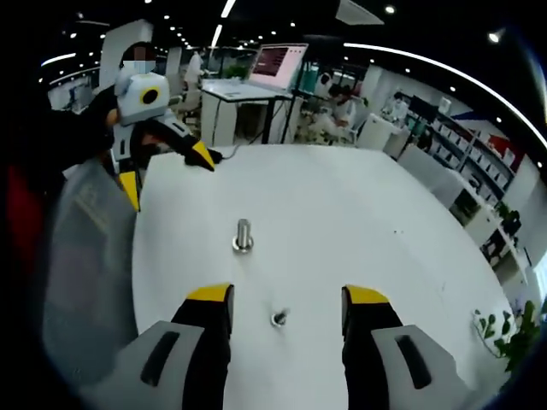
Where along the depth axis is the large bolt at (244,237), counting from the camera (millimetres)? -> Approximately 278 millimetres.
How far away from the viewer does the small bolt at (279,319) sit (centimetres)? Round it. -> 22 centimetres from the camera.
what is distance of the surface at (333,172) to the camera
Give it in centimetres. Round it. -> Close to 58 centimetres.
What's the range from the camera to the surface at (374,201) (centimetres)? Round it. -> It's 51 centimetres away.
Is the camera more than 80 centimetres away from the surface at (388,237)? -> no
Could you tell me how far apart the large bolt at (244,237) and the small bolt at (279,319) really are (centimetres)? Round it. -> Looks like 14 centimetres.
